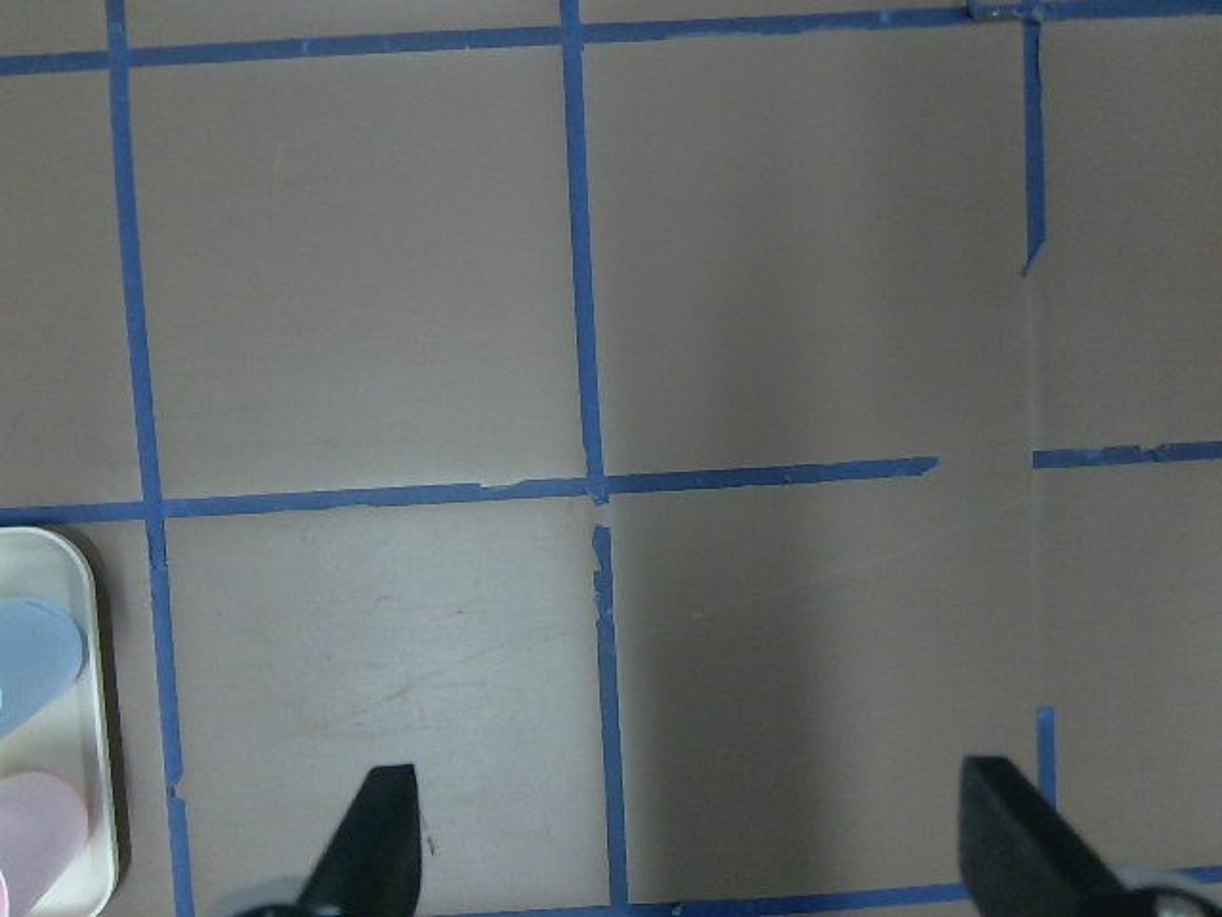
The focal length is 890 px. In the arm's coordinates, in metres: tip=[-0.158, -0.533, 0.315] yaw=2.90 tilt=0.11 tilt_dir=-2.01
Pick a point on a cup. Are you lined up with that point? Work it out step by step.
Cup: pixel (44, 820)
Going straight down, the gripper lands at: (632, 562)
Offset right in the image: about -0.304 m
Offset up in the image: about -0.122 m
Image right, in the arm's axes = (cos(yaw), sin(yaw)) = (cos(2.90), sin(2.90)) = (-0.971, 0.239)
Image up, in the arm's axes = (-sin(yaw), cos(yaw)) = (-0.239, -0.971)
Move = offset right * image right + offset up * image up = -0.304 * (-0.971, 0.239) + (-0.122) * (-0.239, -0.971) = (0.324, 0.046) m
Goal = tip + move = (-0.158, -0.533) + (0.324, 0.046) = (0.166, -0.487) m
Distance to move = sqrt(0.324^2 + 0.046^2) = 0.327 m
Lined up (within 0.02 m)? 0.327 >= 0.02, so no
